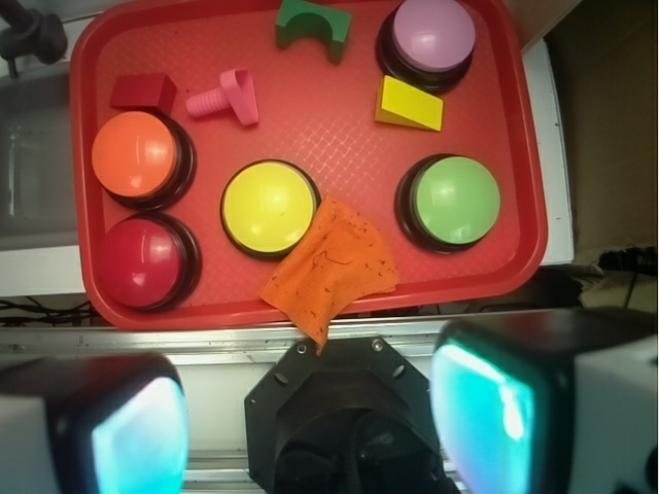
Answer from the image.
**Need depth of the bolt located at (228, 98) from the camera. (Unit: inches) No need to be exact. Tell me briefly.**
11 inches, roughly.

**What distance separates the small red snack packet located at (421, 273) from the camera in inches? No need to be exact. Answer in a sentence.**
There isn't a small red snack packet in this view.

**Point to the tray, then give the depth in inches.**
(310, 135), 12 inches

